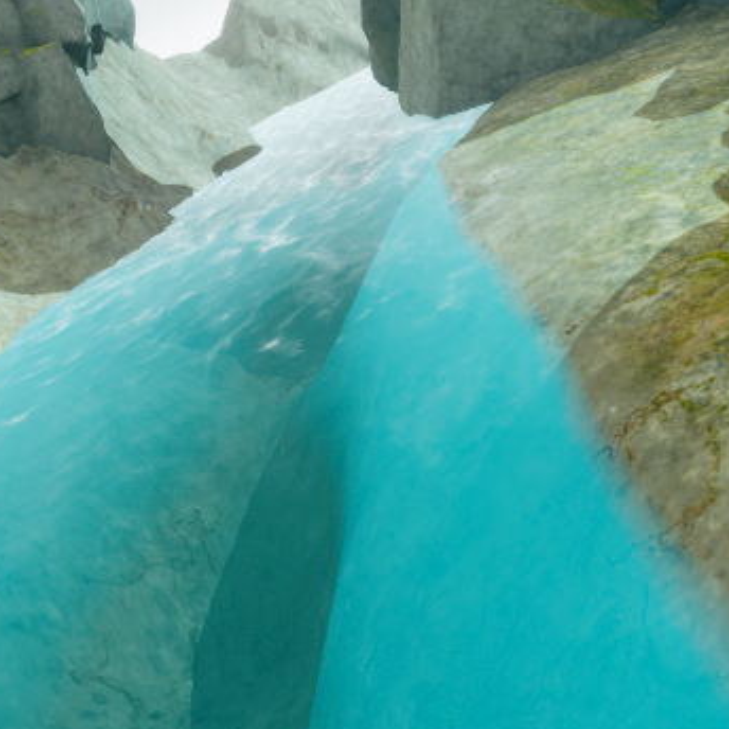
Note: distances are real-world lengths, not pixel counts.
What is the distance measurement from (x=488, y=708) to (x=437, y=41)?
804 inches

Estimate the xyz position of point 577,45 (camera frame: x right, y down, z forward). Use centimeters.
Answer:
(637, -979, 2097)

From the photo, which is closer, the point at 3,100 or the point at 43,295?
the point at 43,295

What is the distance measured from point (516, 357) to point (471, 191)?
6507 millimetres

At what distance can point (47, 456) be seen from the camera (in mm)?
15630

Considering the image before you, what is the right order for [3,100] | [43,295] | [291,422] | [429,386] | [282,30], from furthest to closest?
[282,30], [3,100], [43,295], [291,422], [429,386]

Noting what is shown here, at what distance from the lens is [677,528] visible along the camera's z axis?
5874 millimetres

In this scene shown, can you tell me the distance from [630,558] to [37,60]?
26620 mm

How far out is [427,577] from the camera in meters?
8.07

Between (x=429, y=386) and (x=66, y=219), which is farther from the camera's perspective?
(x=66, y=219)

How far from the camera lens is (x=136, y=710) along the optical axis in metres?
13.3

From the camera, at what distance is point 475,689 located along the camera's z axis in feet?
22.3

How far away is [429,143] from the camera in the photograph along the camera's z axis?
79.6 feet

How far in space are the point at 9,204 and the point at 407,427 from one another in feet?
68.5

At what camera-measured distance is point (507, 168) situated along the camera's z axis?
14.7m

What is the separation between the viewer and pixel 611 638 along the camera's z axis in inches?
234

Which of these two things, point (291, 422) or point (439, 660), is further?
point (291, 422)

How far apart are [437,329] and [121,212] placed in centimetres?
1726

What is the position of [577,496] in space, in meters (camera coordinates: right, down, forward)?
(1.87, 1.15, 6.93)

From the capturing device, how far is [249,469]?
708 inches

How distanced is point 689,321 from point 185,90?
36.7m

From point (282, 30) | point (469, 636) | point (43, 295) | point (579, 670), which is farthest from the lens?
point (282, 30)

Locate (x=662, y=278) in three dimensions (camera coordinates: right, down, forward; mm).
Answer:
(3240, -1031, 8250)
